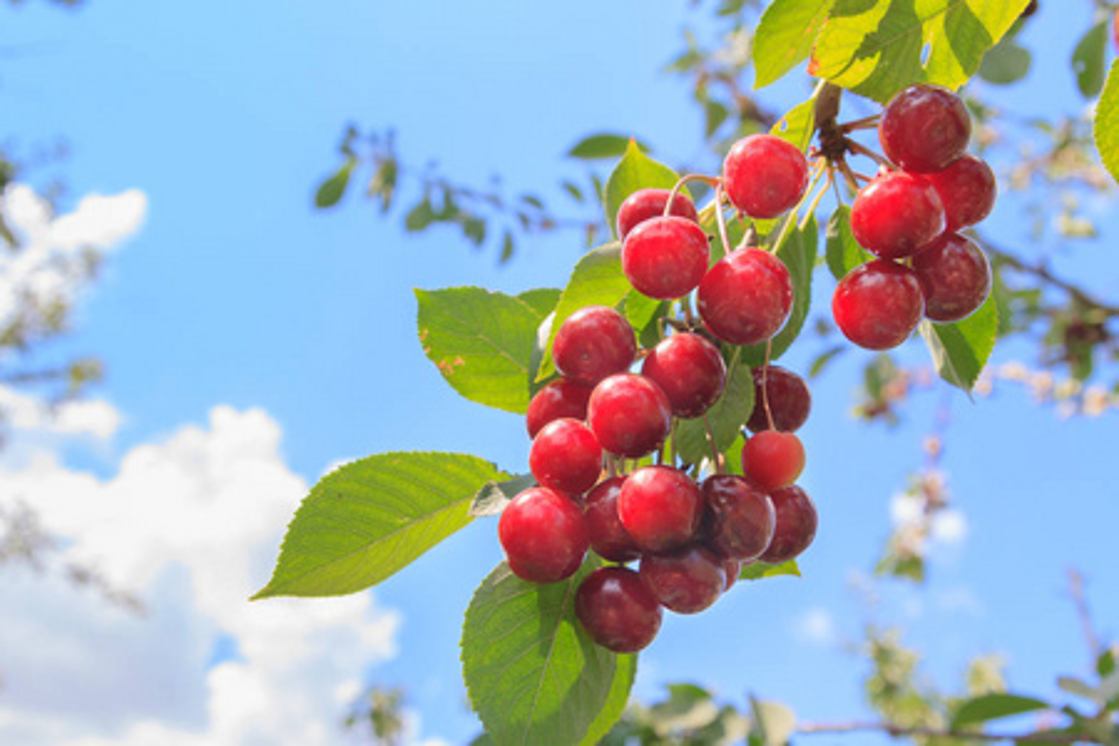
Length of the straight line joining the cherry seen at (543, 535) and the small green leaf seen at (374, 520)?
Answer:
1.9 in
Guess how far the small green leaf seen at (374, 520) is from the lens.
Answer:
11.4 in
Distance from camera to the cherry seen at (543, 535): does it exceed 20 in? Write 1 for yes and 0 for no.
Answer:
0
Range to point (881, 68)?
Answer:
11.1 in
In the actual world, point (610, 627) is how far from point (891, 58)?
Answer:
5.5 in
Depth to point (871, 46), please.
Answer:
10.8 in
